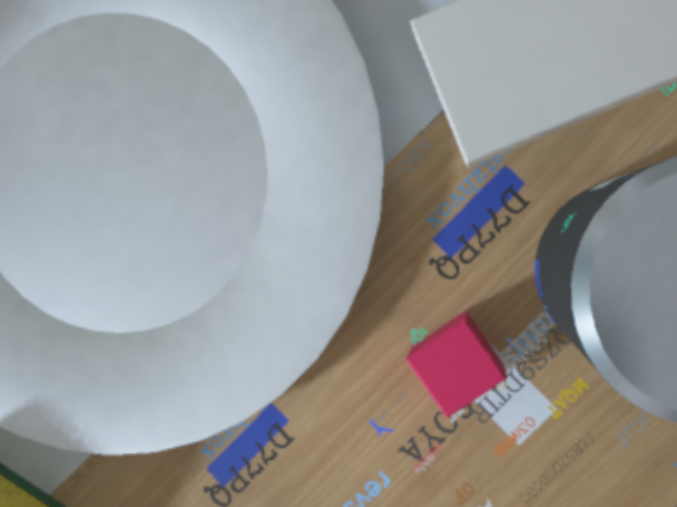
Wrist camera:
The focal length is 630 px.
Which would the camera see as farther away: the box at (556, 47) or the plate at (113, 187)?

The plate.

Please determine whether the point at (45, 330) is closer to the camera than the block at (456, 364). (Y/N)

N.

I wonder if the point at (482, 133) is further away from the camera than the point at (49, 406). (Y/N)

N.

farther from camera: the point at (610, 280) than the point at (199, 387)? (Y/N)

N.

